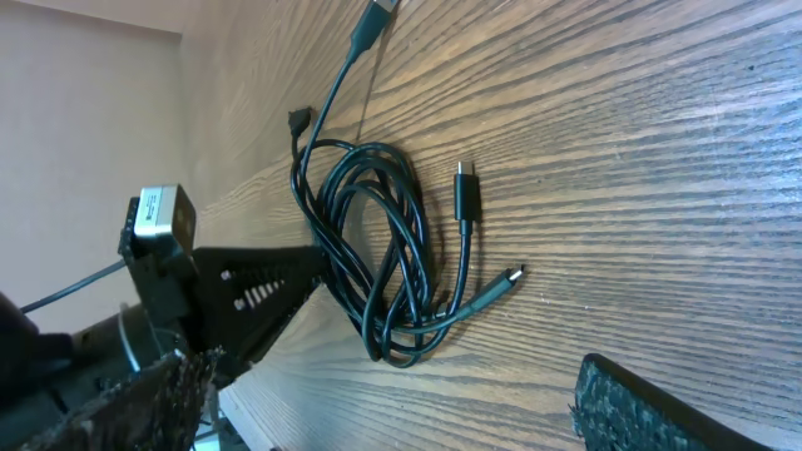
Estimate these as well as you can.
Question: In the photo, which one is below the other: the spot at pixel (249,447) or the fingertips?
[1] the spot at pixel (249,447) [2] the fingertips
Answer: [1]

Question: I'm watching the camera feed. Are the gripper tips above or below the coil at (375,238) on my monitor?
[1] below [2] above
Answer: [1]

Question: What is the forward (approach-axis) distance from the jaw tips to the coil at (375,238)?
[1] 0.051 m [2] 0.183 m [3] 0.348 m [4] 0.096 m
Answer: [2]

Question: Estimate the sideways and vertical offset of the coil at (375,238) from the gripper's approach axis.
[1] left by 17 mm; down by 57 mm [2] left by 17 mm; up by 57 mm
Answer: [1]

